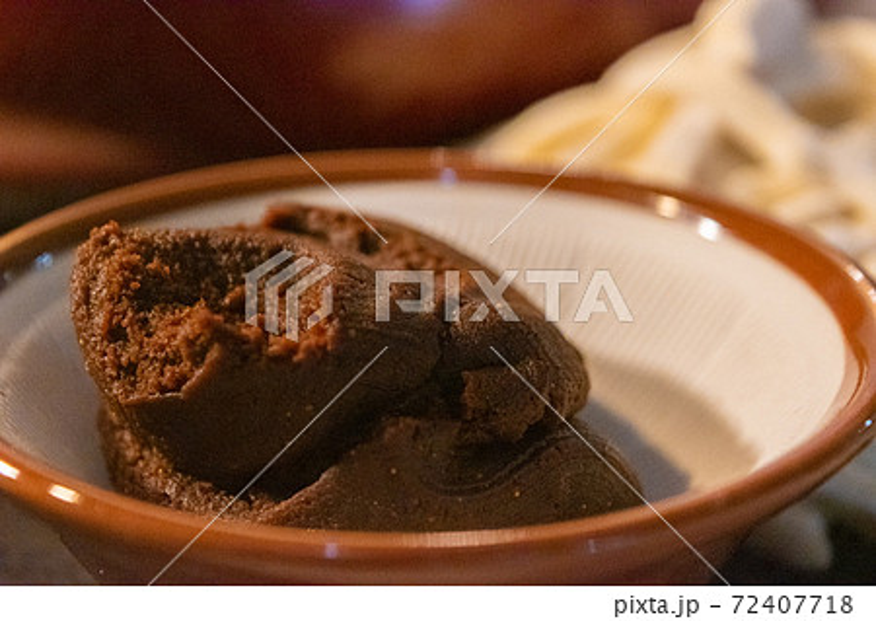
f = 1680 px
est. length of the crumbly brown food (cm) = 10.0
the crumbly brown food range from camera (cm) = 28.0
